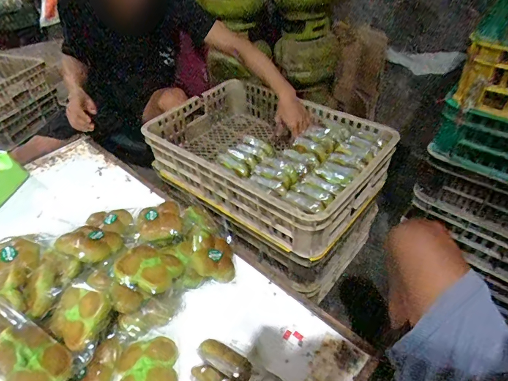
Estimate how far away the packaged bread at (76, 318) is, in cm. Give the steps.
Opposite edges: (99, 291), (69, 349)
Real span ≈ 12.2 cm
Span in pixels = sqrt((99 - 69)^2 + (349 - 291)^2) = 65 px
Focal length ≈ 340 px
Distance = focal length * real span / span in pixels = 340 * 12.2 / 65 = 63.8 cm
